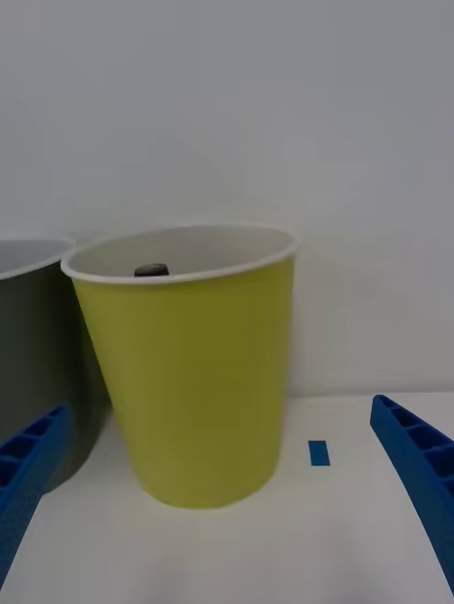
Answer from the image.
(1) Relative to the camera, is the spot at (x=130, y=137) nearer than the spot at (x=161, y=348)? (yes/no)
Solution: No
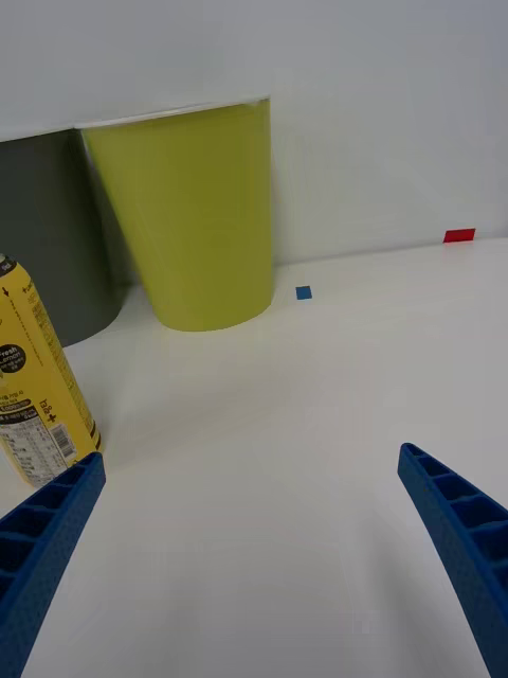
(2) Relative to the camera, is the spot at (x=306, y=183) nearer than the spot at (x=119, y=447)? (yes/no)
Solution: No
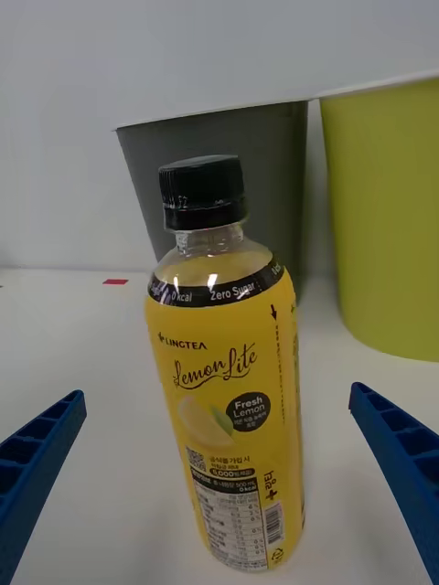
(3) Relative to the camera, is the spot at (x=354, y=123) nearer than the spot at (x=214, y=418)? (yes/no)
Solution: No
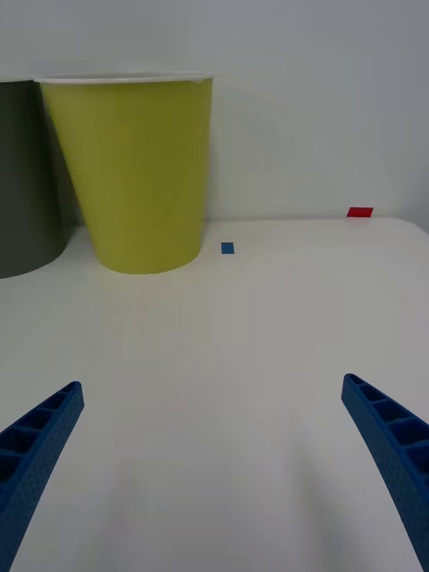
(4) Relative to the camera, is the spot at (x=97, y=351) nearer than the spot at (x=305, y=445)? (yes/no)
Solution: No
